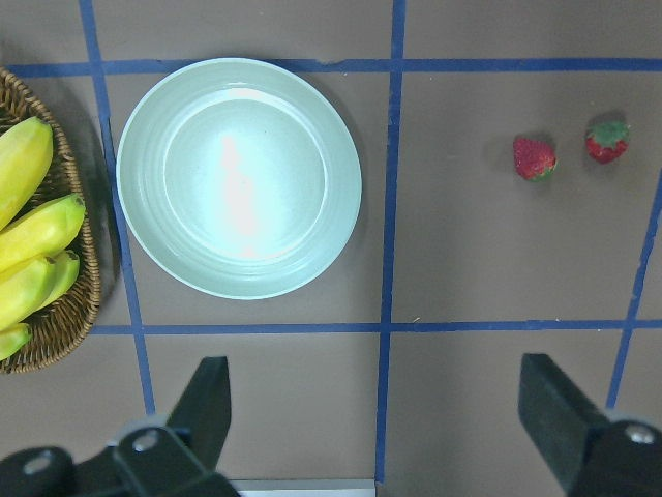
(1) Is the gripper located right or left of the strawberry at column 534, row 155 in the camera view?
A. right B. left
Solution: B.
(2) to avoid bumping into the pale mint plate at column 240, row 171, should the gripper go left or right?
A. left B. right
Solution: B.
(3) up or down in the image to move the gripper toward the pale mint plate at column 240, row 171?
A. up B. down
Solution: A.
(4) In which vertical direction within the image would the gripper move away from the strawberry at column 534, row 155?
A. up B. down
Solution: B.
